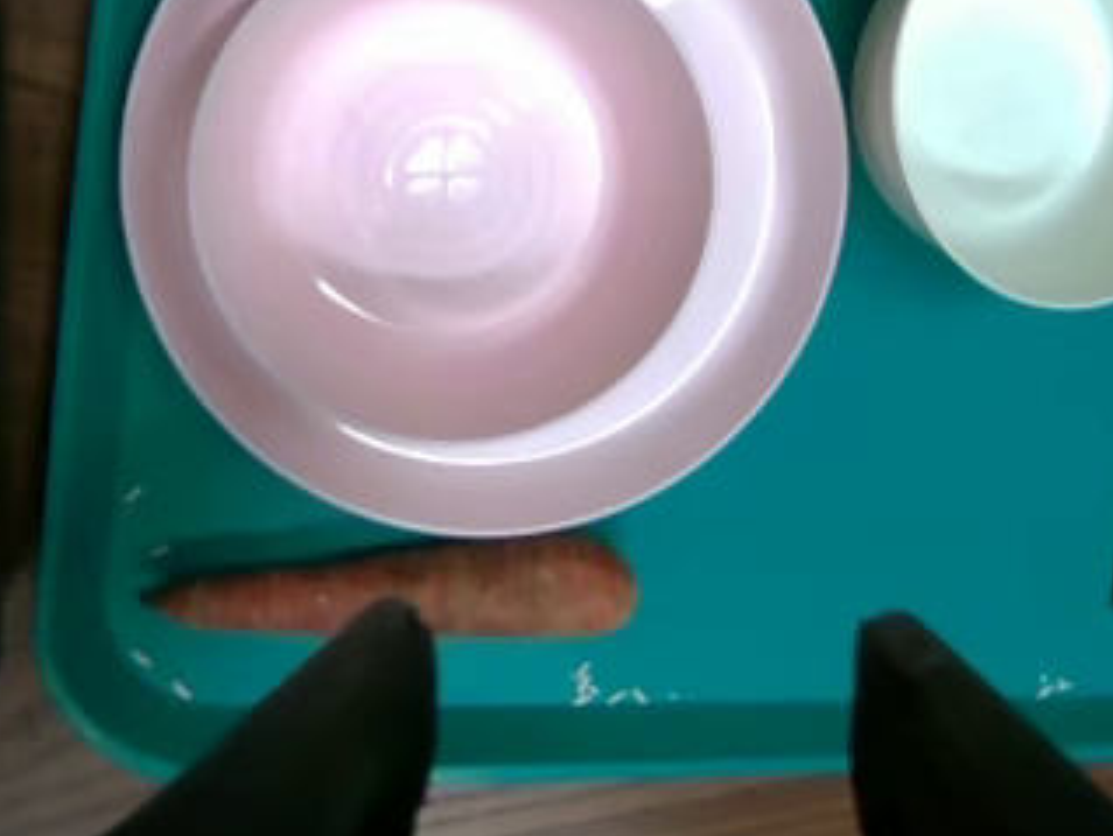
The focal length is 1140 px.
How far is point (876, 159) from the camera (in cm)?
32.2
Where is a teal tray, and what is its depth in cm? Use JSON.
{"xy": [918, 484], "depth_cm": 36.1}
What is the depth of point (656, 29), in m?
0.299
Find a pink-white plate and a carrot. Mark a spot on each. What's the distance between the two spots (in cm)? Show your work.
Pink-white plate: at (484, 117), depth ≈ 30.0 cm
Carrot: at (547, 585), depth ≈ 30.1 cm
Difference in the image plane ≈ 12.5 cm
Depth difference = 30.1 − 30.0 = 0.1 cm
Distance = √(difference in the image plane² + depth difference²) = √(12.5² + 0.1²) = 12.5 cm
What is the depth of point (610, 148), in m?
0.309
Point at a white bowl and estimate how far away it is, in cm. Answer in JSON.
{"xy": [1058, 36], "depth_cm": 35.2}
